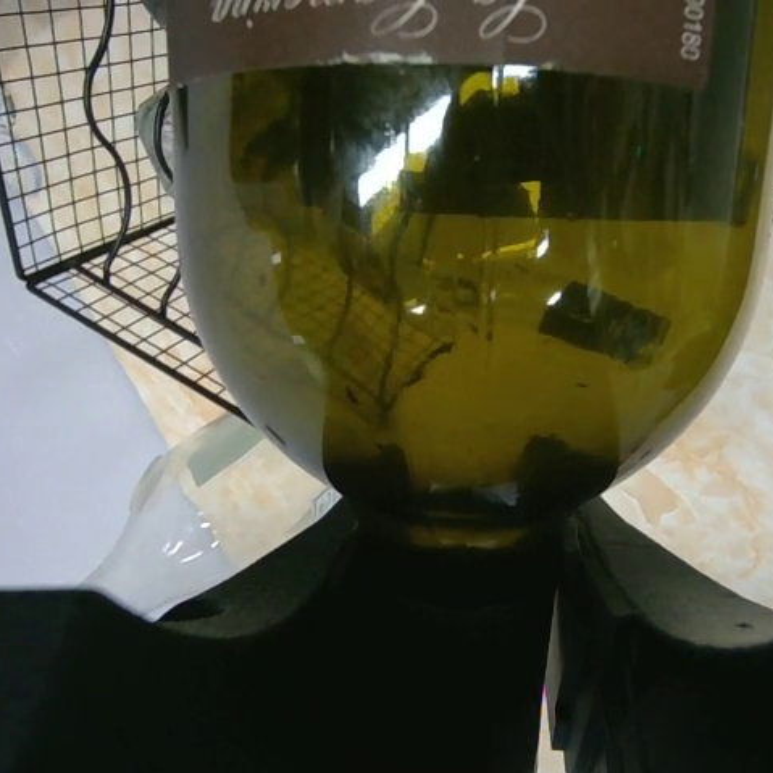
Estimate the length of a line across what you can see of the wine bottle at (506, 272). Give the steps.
True size ≈ 7.7 cm
Opposite edges: (183, 272), (759, 272)
Size in pixels = 759 - 183 = 576 px
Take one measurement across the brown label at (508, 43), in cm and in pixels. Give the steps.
True size ≈ 6.4 cm
Opposite edges: (170, 43), (709, 43)
Size in pixels = 709 - 170 = 539 px
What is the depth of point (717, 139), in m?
0.080
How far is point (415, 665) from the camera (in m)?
0.104
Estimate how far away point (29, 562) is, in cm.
55.4
